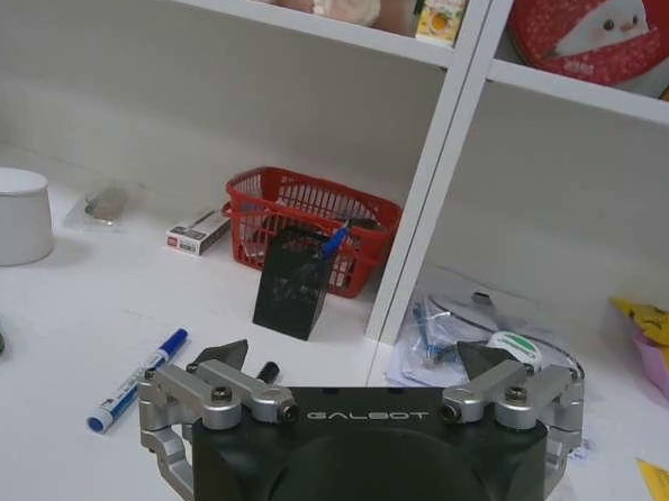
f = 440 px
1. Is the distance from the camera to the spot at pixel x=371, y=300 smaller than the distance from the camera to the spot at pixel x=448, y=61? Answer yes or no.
no
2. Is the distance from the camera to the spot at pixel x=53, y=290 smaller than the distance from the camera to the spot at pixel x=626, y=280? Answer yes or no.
yes
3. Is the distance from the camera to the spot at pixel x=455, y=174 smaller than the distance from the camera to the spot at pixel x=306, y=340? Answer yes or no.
no
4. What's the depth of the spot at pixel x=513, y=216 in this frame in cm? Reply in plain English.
Roughly 70.4cm from the viewpoint.
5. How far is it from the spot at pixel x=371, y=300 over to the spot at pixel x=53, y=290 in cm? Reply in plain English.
Looks like 40.9cm.
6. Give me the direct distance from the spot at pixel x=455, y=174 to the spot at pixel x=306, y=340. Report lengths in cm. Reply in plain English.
My estimate is 36.6cm.
